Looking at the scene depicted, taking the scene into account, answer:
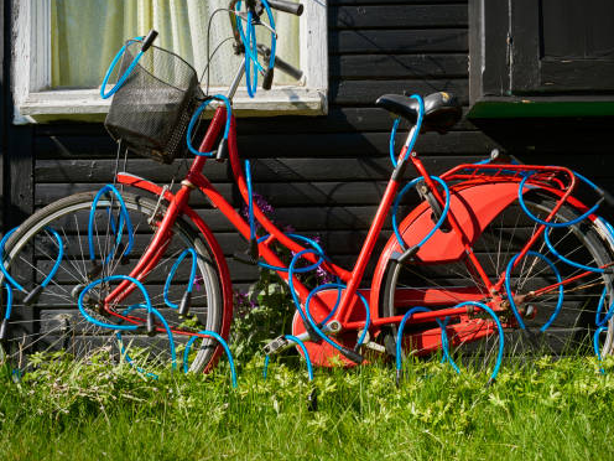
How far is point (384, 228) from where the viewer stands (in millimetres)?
3229

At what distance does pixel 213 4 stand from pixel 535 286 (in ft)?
7.09

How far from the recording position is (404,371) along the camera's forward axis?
8.43ft

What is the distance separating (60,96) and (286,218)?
49.9 inches

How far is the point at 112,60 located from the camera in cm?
326

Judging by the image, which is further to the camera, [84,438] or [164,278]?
[164,278]

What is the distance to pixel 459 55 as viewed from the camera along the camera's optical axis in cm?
324

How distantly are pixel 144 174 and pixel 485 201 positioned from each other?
1.65 meters

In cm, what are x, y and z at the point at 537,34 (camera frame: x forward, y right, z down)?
(289, 104, -88)

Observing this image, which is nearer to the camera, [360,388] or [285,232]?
[360,388]

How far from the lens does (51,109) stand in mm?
3047

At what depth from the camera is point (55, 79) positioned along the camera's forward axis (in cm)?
323

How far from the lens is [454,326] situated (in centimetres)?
268

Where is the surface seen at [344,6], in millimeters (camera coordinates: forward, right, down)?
(3208, 189, -1122)

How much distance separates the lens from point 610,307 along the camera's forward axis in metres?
2.72

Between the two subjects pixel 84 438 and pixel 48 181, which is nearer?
pixel 84 438

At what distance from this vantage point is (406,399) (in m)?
2.41

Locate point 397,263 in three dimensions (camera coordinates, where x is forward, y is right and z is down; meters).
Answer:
(2.62, 0.37, 0.13)

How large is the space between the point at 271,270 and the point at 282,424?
76 cm

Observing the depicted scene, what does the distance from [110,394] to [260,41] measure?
1.92 metres

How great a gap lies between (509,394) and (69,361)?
5.91ft
